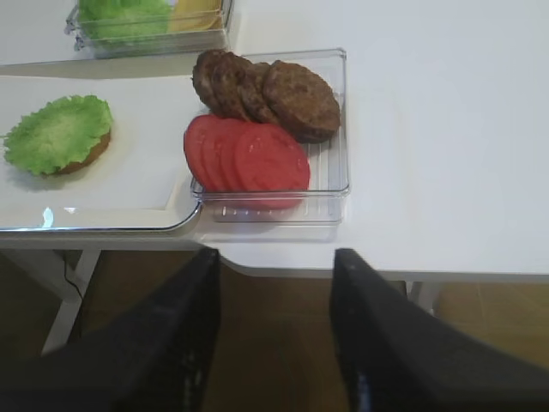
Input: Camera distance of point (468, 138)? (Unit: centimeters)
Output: 40.9 cm.
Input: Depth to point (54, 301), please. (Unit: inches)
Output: 47.6 in.
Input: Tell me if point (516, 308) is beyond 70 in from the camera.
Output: No.
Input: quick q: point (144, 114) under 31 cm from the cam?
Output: No.
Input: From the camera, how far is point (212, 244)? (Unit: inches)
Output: 14.6 in.
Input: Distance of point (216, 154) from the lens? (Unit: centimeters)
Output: 35.8 cm.
